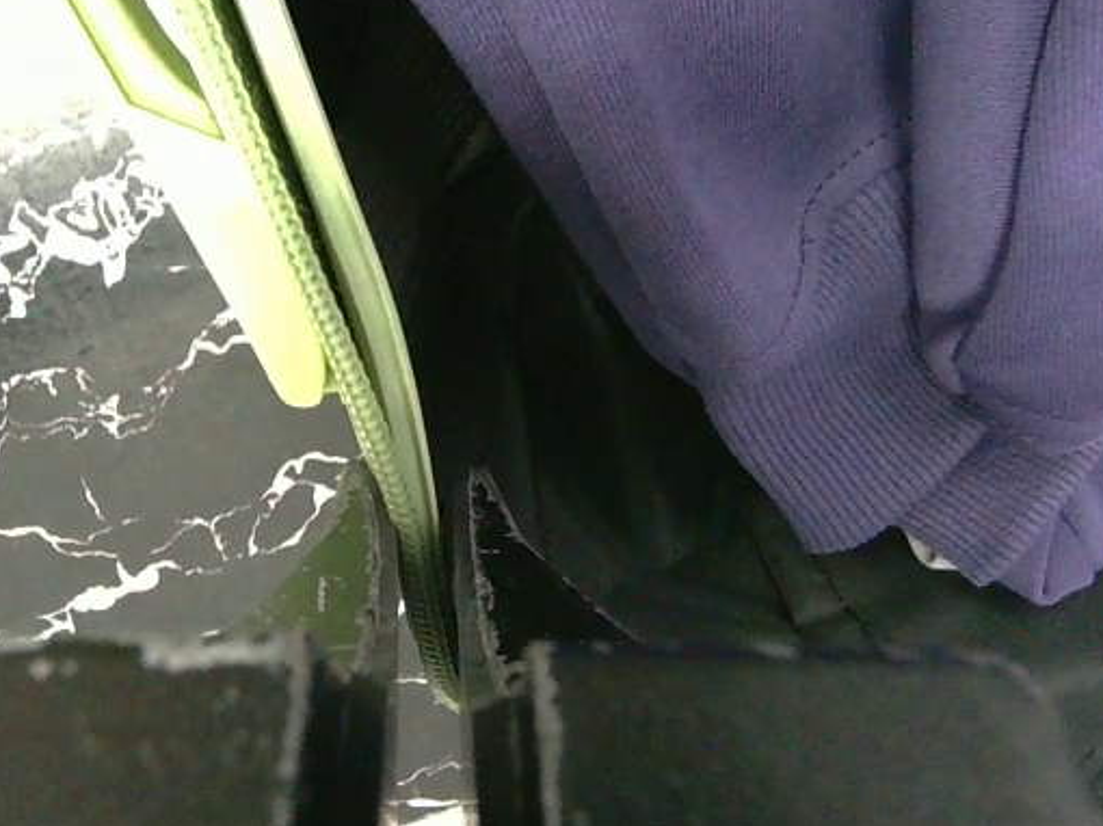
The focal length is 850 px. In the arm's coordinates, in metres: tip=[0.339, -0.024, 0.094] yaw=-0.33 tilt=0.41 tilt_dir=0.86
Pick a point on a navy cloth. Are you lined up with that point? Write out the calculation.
Navy cloth: pixel (814, 89)
Going straight down, the gripper lands at: (439, 489)
Offset right in the image: about 0.049 m
Offset up in the image: about 0.069 m
Image right, in the arm's axes = (cos(yaw), sin(yaw)) = (cos(-0.33), sin(-0.33)) = (0.946, -0.324)
Image up, in the arm's axes = (-sin(yaw), cos(yaw)) = (0.324, 0.946)
Move = offset right * image right + offset up * image up = 0.049 * (0.946, -0.324) + 0.069 * (0.324, 0.946) = (0.069, 0.049) m
New position = tip + move = (0.339, -0.024) + (0.069, 0.049) = (0.408, 0.025) m
Length of the move = sqrt(0.069^2 + 0.049^2) = 0.085 m
Lined up (within 0.02 m)? 0.085 >= 0.02, so no
